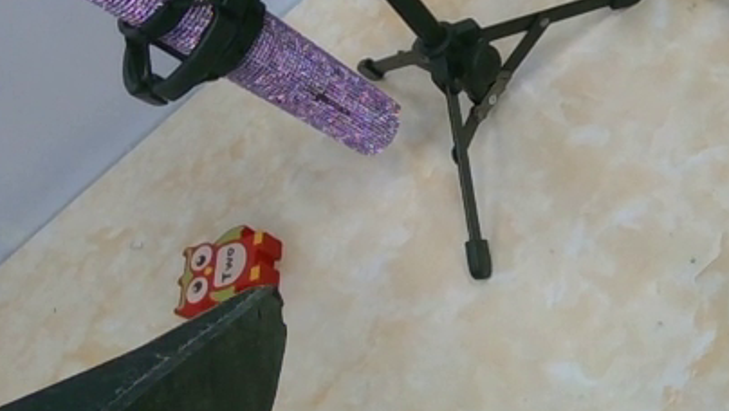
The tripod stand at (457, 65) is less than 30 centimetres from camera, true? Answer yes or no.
no
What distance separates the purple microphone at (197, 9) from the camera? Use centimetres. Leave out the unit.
35.8
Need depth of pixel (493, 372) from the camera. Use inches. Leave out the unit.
15.5
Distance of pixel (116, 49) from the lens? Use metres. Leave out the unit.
0.657
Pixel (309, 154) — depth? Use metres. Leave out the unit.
0.552
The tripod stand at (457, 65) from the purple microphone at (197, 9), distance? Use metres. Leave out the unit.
0.138
